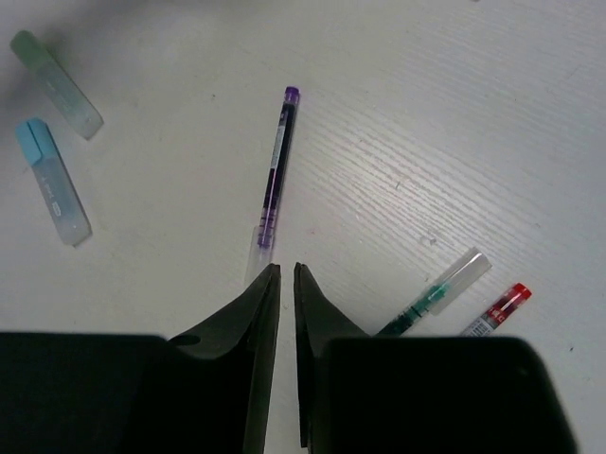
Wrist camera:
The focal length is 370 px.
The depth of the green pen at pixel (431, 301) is 8.6 inches.
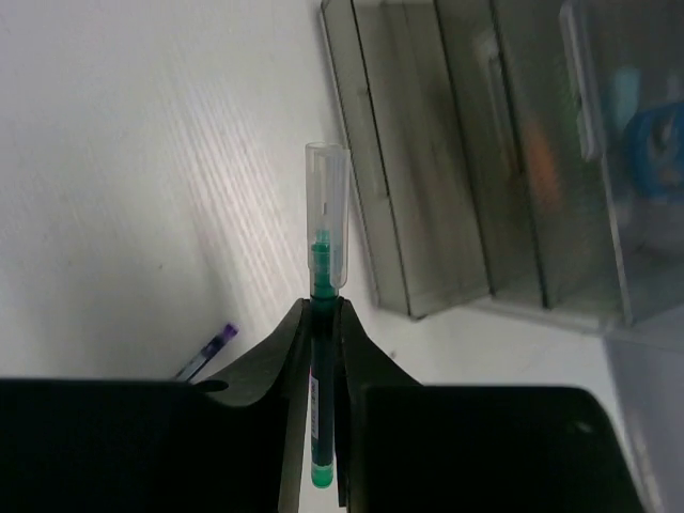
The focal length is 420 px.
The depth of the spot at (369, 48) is 12.9 inches.
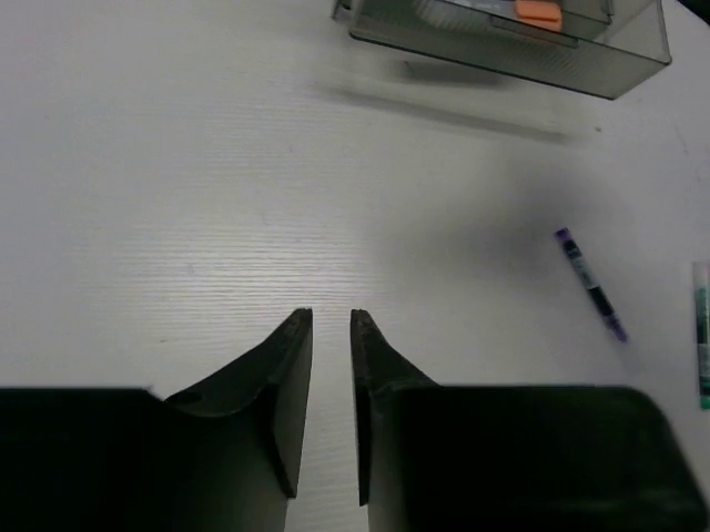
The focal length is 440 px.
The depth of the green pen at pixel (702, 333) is 16.2 inches.
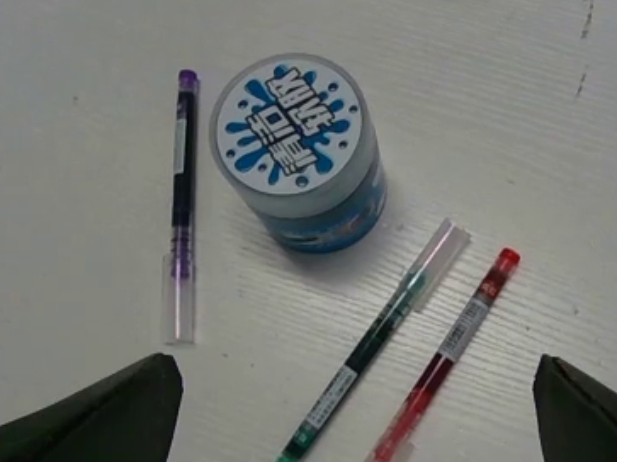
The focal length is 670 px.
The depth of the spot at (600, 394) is 4.4 inches.
